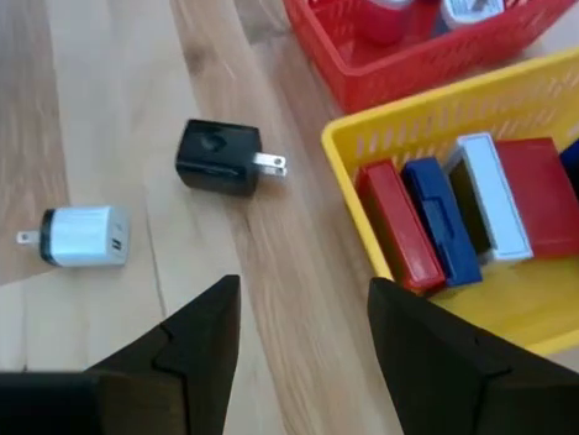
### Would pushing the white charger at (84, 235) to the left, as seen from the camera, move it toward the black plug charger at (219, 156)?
No.

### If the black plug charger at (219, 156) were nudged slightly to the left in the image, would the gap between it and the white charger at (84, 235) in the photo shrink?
Yes.

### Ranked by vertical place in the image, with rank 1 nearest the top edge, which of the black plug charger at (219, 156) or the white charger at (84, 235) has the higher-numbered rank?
The white charger.

